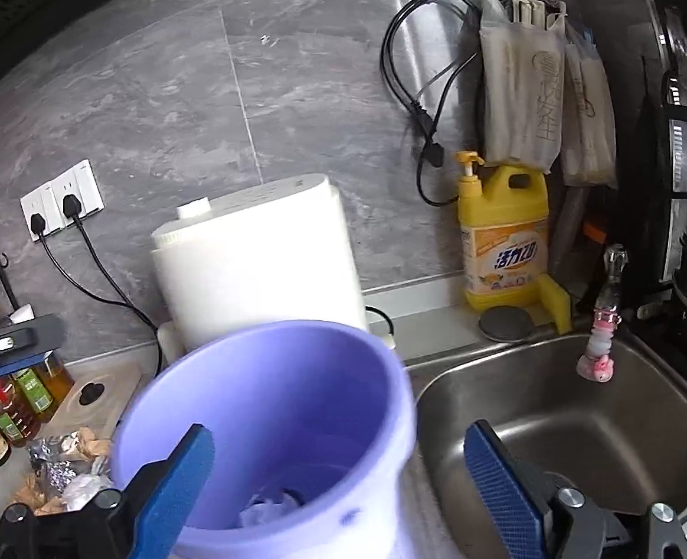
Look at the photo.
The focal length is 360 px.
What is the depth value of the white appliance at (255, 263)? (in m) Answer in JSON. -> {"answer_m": 0.306}
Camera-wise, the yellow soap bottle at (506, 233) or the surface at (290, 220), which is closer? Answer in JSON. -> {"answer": "surface at (290, 220)"}
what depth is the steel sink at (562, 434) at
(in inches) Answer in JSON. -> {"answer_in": 18.0}
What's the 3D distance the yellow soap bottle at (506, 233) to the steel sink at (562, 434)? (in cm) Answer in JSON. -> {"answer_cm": 32.3}
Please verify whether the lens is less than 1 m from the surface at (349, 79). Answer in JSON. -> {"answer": true}
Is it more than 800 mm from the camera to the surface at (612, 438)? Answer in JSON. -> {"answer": false}
